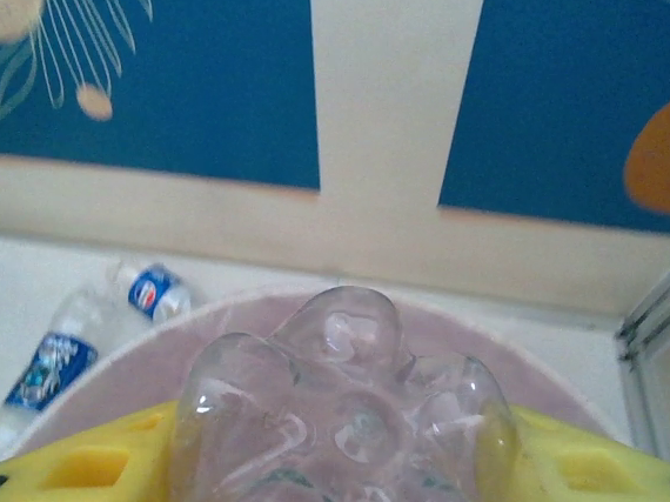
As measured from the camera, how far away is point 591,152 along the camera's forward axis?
1.305 feet

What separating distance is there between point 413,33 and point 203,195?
0.30m

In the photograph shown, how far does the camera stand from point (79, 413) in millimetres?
194

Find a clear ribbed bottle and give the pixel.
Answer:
[341, 416]

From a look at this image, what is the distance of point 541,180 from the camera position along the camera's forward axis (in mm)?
431

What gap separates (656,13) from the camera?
12.17 inches

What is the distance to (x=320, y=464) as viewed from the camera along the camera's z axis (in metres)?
0.07

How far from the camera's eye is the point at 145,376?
213 mm

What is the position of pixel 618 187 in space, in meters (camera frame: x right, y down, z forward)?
(0.259, -0.058, 0.420)

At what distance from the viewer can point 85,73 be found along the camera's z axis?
0.43 metres

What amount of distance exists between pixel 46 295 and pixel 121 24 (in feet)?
1.18

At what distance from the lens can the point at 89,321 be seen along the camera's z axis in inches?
19.99

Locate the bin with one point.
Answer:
[558, 374]

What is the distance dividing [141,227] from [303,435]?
1.929 feet

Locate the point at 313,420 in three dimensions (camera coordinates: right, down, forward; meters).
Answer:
(-0.004, 0.030, 0.080)

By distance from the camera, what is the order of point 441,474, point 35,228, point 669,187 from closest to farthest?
point 441,474, point 669,187, point 35,228

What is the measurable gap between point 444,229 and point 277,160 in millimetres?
194

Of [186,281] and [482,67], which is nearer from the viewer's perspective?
[482,67]

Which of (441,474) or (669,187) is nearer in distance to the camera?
(441,474)
